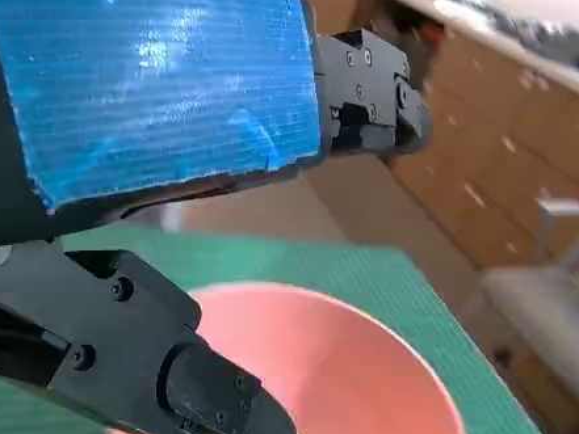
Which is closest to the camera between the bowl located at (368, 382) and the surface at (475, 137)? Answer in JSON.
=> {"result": "bowl located at (368, 382)"}
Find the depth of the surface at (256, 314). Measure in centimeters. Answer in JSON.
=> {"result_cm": 34.5}
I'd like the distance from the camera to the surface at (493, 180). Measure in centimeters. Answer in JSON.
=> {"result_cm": 204.8}
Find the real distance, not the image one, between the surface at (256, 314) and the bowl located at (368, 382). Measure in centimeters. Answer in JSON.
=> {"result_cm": 9.0}
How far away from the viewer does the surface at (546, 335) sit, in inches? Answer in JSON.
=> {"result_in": 43.7}
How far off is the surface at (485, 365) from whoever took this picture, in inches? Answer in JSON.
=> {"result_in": 19.8}
